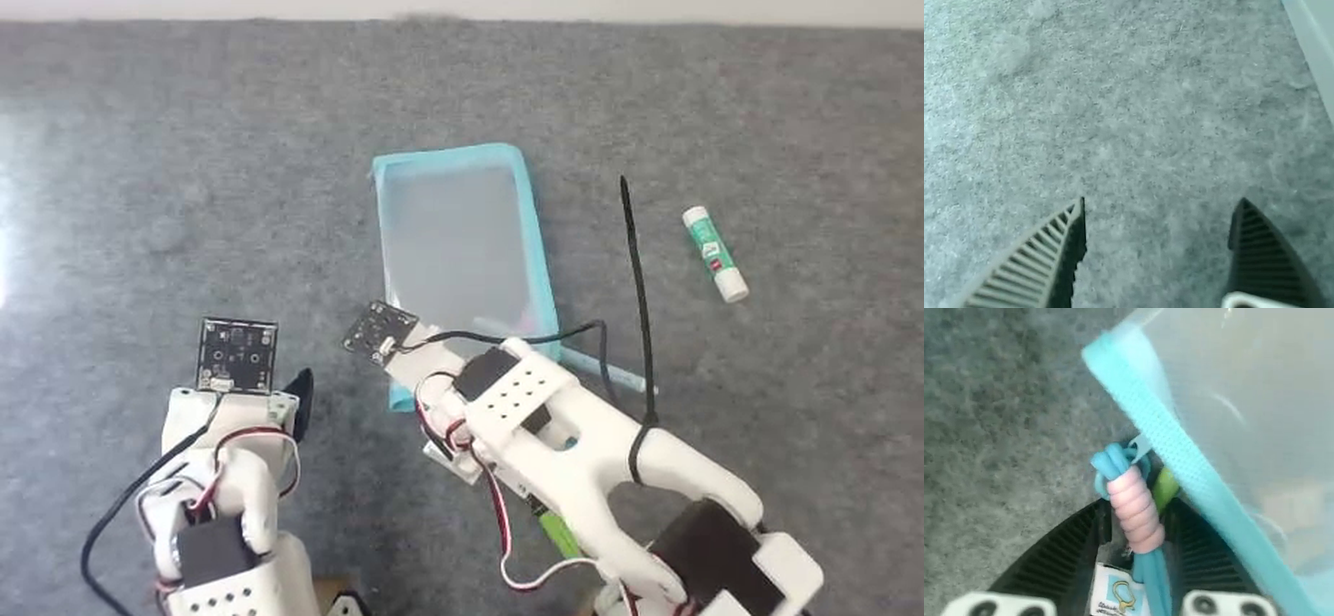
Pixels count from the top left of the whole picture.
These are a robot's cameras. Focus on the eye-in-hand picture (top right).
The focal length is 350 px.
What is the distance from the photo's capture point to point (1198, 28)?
0.704 feet

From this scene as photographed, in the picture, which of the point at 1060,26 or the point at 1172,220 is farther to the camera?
the point at 1060,26

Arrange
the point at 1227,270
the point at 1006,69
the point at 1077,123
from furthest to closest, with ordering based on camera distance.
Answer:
1. the point at 1006,69
2. the point at 1077,123
3. the point at 1227,270

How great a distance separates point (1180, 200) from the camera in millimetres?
171

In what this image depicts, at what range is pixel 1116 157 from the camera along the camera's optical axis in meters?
0.190

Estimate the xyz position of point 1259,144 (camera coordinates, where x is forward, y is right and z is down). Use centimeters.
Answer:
(17.4, 6.4, -0.5)

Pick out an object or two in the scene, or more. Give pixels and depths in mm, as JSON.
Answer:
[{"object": "pouch", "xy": [1333, 47], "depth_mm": 185}]

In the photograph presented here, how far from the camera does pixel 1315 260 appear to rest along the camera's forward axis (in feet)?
0.487

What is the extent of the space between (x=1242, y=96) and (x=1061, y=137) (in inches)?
4.08

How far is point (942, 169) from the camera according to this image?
215 mm

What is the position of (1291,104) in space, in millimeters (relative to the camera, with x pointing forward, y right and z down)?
(179, 82, -25)

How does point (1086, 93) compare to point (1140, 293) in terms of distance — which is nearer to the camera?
point (1140, 293)

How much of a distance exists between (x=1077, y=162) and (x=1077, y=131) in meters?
0.019

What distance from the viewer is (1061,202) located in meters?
0.186

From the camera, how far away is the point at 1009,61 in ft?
0.796

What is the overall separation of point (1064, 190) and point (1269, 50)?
0.137 metres

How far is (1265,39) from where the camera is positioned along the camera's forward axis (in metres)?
0.199

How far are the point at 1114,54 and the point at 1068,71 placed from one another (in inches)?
1.27
